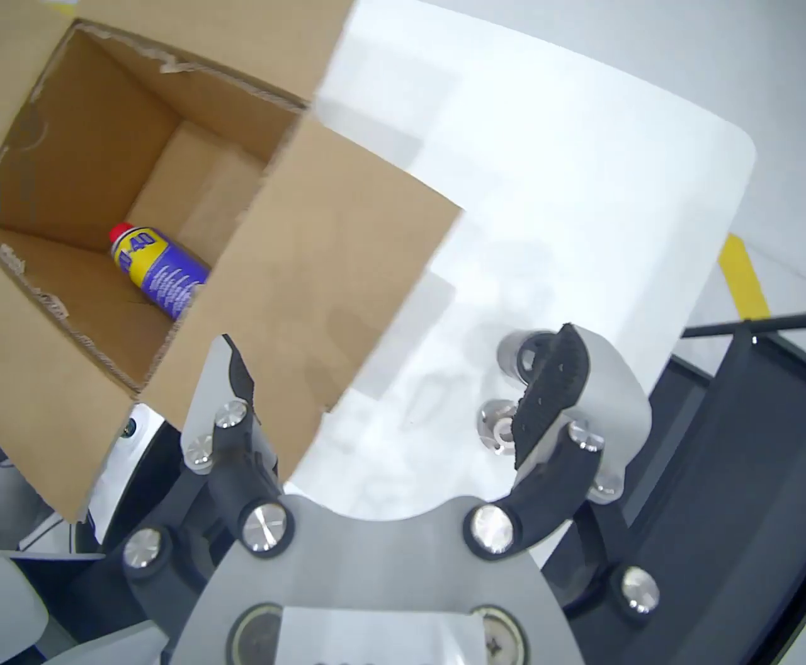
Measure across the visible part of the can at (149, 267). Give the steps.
Actual size ~ 6.1 cm
Edge pixels: (136, 285), (171, 241)
Size in pixels = sqrt((171 - 136)**2 + (285 - 241)**2) = 56 px
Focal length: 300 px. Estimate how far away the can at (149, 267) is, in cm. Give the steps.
Distance = focal length * actual size / size in pixels = 300 * 6.1 / 56 = 32.7 cm
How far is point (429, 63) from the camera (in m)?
0.344
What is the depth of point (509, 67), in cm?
32.8
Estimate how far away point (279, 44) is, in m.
0.187
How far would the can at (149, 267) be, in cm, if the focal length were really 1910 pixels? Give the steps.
Distance = focal length * actual size / size in pixels = 1910 * 6.1 / 56 = 208.1 cm
